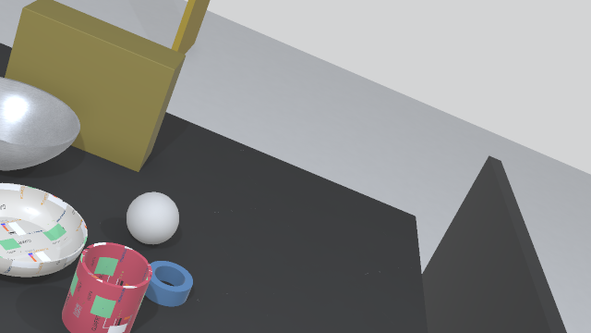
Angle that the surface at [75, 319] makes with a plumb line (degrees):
0
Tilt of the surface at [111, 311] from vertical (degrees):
0
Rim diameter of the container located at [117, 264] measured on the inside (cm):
6
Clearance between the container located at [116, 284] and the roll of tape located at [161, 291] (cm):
4
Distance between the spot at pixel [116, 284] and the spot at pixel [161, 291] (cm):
5
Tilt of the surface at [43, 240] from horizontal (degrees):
0
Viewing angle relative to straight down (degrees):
67
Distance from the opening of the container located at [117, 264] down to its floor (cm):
6
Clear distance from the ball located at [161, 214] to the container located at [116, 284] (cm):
10
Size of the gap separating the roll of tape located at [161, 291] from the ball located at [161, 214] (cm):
3
